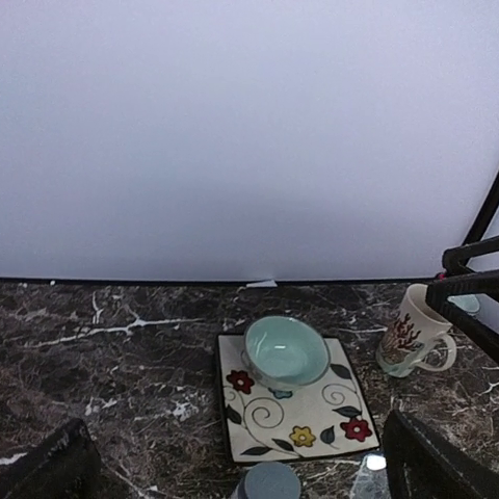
Select the object farther from the gripper's fingertips: the bottle or the teal bowl seen at [287, 353]. -> The teal bowl
If the gripper wants to line up with the flowered plate seen at [321, 420], which way should it move laterally? -> Right
To get the bottle over to the flowered plate seen at [321, 420], would it have to move closer to the camera or farther from the camera? -> Farther
